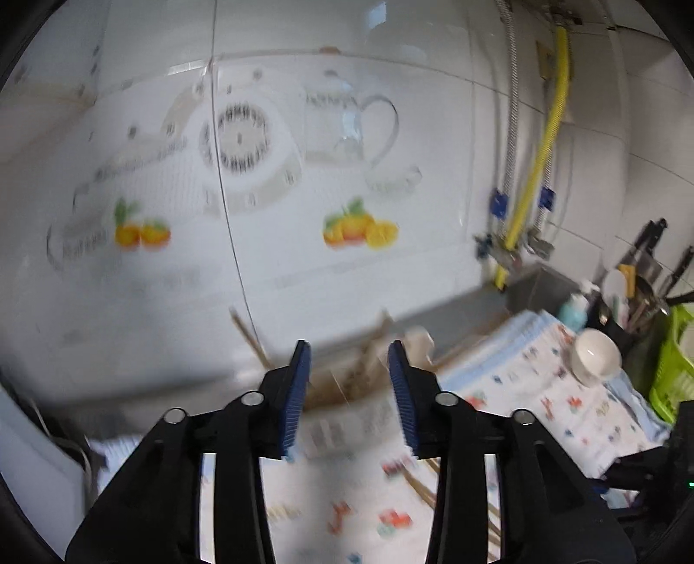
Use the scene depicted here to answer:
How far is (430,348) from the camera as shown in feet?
1.080

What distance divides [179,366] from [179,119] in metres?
0.292

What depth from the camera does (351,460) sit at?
31.3cm

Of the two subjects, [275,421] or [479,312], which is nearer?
[275,421]

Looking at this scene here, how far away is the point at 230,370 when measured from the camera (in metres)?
0.321

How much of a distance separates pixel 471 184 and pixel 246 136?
1.026ft

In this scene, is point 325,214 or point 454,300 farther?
point 454,300

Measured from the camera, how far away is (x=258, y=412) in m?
0.072

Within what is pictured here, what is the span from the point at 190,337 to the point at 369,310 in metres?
0.246

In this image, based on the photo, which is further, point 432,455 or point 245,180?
point 245,180

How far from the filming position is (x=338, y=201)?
0.284 m

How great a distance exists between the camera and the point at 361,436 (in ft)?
0.998

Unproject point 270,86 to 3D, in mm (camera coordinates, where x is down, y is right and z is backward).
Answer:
(-182, -74, -195)

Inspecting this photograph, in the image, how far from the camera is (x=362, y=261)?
335mm

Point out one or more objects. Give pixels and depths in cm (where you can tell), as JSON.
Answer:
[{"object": "green basket", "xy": [677, 360]}, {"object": "soap bottle", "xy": [573, 310], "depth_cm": 42.3}, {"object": "blurred holder", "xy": [347, 417], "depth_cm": 25.9}]

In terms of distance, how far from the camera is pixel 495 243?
39.1 centimetres

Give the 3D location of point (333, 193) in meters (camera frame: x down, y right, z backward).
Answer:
(-0.093, -0.017, -0.277)

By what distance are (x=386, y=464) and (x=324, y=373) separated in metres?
0.166
